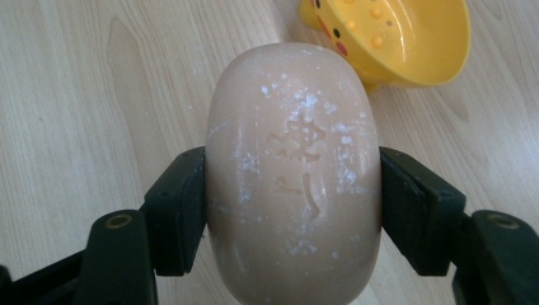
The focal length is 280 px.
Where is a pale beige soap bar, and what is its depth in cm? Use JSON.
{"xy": [293, 162], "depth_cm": 7.6}
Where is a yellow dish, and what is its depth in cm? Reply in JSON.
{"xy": [401, 38], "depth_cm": 18.0}
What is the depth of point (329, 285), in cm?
7.6
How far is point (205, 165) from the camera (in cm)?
8.7
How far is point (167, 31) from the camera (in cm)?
20.0
